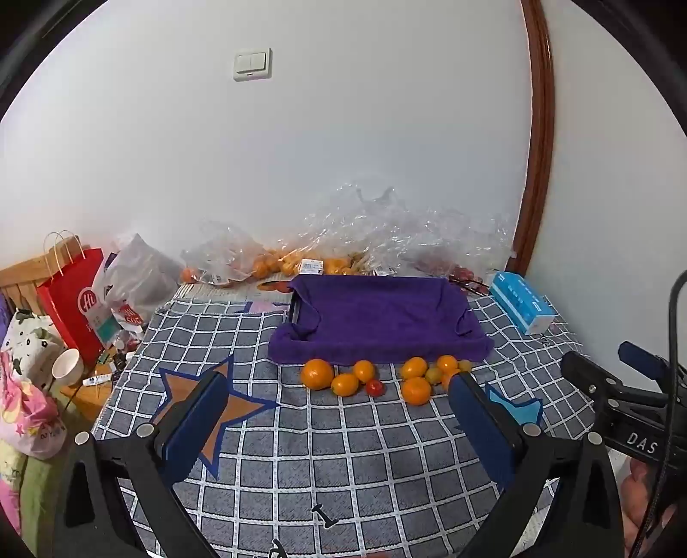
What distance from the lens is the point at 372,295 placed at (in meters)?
0.54

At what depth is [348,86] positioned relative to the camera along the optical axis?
461 millimetres

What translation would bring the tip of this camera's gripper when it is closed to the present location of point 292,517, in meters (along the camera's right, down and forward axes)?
(-0.046, 0.186, 0.065)

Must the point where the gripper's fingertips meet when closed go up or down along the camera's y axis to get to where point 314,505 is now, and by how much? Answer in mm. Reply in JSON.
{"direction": "down", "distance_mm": 177}

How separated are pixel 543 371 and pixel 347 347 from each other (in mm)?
360

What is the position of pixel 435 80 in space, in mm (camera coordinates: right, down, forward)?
(236, -533, 451)

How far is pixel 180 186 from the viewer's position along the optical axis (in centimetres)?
54.1

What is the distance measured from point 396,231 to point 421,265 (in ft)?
0.32

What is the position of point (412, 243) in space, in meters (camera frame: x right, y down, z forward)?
(0.159, -0.118, 0.546)

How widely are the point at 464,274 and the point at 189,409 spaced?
0.64 meters

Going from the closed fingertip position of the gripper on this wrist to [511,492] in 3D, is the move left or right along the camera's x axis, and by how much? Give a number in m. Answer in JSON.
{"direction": "right", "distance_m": 0.044}

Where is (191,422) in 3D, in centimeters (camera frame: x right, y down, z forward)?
(-4.9, 4.1, 7.1)

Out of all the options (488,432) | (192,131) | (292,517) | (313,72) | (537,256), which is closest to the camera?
(488,432)

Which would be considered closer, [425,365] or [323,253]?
[425,365]

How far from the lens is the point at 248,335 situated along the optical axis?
16.82 inches

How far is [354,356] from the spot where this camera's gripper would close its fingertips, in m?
0.26

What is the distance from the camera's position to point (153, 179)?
515 mm

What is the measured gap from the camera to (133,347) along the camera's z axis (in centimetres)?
56.3

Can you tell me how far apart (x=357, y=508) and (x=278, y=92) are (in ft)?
2.44

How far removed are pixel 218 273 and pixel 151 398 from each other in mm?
296

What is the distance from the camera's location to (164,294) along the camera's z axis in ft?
1.90

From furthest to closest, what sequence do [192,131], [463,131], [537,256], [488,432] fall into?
[537,256], [463,131], [192,131], [488,432]

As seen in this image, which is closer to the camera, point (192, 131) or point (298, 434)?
point (298, 434)

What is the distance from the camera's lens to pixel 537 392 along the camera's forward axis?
32.0 cm

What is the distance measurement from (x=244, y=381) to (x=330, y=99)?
1.948ft

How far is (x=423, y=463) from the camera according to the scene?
248 mm

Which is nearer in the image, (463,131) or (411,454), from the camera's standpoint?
(411,454)
